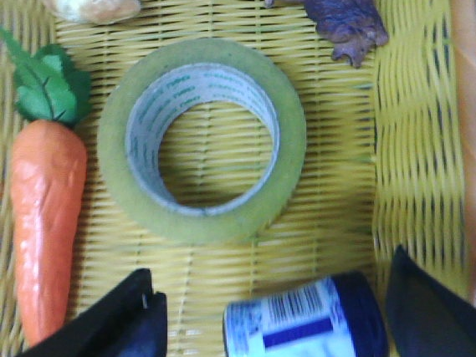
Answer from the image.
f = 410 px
claw alignment to the tape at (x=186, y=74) (mm; use signs: + is right and up): [-48, 46]
TCP correction for the small can (mm; use signs: + is right and up): [23, -68]
camera range to the toy carrot (mm): 239
gripper advance needed to reach the small can (mm): 66
left or right from the fingertips to the toy carrot: left
the tape z-depth (mm): 230
